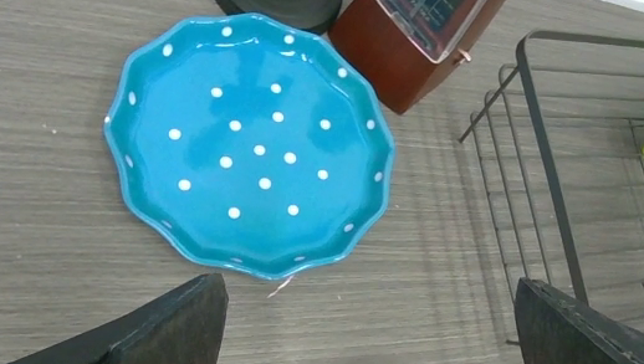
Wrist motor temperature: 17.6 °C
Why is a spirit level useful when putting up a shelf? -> It shows whether the shelf is truly horizontal.
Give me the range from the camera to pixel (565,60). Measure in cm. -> 54.1
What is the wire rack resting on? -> The wire rack is on a grey wood-grain surface.
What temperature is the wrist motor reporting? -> 17.6 °C
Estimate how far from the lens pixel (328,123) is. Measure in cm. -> 41.5
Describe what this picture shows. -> A blue plate with white dots sits on a grey wood-grain surface, with a dark wire rack, a reddish-brown object with a clear front and a dark round object around it, and two dark gripper fingers at the bottom.
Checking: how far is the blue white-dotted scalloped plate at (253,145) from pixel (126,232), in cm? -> 10.3
